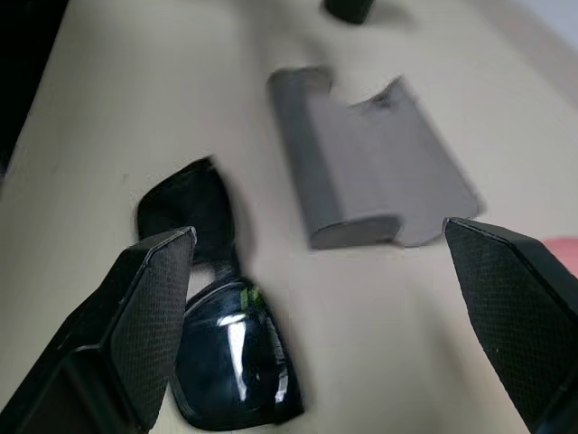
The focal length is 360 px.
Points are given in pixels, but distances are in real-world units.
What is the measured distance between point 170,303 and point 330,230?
135mm

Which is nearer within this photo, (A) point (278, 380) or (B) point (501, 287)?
(B) point (501, 287)

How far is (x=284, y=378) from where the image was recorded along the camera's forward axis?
16.0 cm

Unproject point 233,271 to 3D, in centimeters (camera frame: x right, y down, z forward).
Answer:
(-2.6, 2.9, 18.8)

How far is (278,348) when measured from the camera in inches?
6.57

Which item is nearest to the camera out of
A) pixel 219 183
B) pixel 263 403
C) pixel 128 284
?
pixel 128 284

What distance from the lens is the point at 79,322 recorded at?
59 millimetres

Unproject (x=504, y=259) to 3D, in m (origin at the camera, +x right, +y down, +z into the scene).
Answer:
(0.047, 0.009, 0.075)

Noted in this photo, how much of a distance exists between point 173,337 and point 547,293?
7.6 centimetres

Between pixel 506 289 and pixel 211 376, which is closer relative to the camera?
pixel 506 289

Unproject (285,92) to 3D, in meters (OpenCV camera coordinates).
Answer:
(0.002, -0.095, 0.274)

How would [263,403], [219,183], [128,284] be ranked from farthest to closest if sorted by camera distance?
1. [219,183]
2. [263,403]
3. [128,284]

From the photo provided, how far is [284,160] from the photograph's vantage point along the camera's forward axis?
0.857ft

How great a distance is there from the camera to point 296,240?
8.70 inches

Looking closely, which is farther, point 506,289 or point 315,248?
point 315,248

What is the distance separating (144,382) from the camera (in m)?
0.066

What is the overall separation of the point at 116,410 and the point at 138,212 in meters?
0.156

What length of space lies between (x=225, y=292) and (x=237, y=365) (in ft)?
0.115

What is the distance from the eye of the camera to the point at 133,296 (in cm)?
6.4

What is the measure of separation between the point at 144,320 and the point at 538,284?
0.242ft

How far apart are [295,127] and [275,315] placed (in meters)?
0.133

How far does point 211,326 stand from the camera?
16.7 centimetres

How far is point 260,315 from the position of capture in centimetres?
17.3
